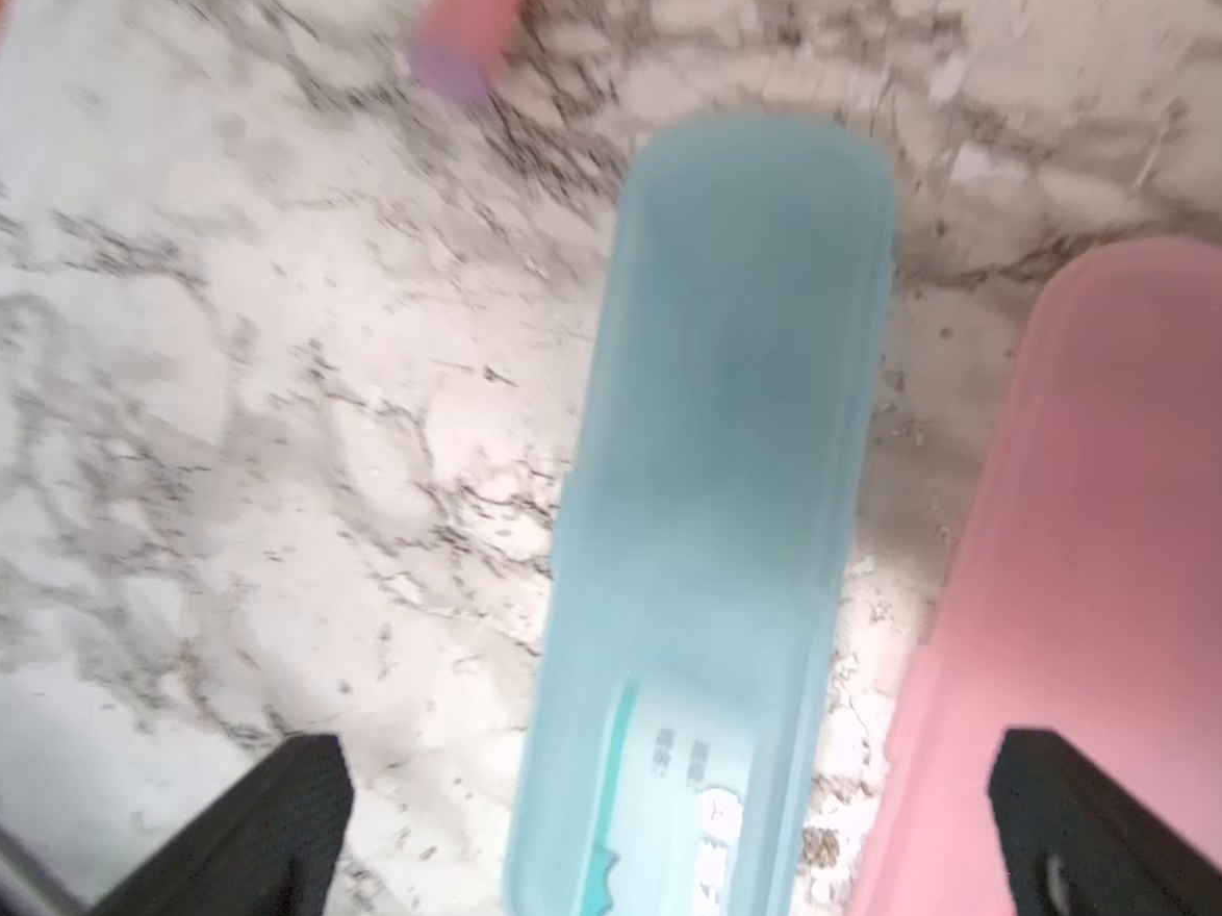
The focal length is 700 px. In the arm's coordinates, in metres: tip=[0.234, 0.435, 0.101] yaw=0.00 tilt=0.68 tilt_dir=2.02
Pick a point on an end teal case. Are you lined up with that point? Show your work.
End teal case: pixel (727, 434)
Going straight down, the gripper lands at: (792, 641)
Error right in the image ≈ -0.017 m
Error up in the image ≈ 0.052 m
Image right, in the arm's axes = (cos(yaw), sin(yaw)) = (cos(0.00), sin(0.00)) = (1.000, 0.000)
Image up, in the arm's axes = (-sin(yaw), cos(yaw)) = (0.000, 1.000)
Move = error right × image right + error up × image up = -0.017 × (1.000, 0.000) + 0.052 × (0.000, 1.000) = (-0.017, 0.052) m
New position = tip + move = (0.234, 0.435) + (-0.017, 0.052) = (0.217, 0.487) m
Length of the move = √((-0.017)² + 0.052²) = 0.055 m
Lined up (within 0.02 m)? 0.055 ≥ 0.02, so no
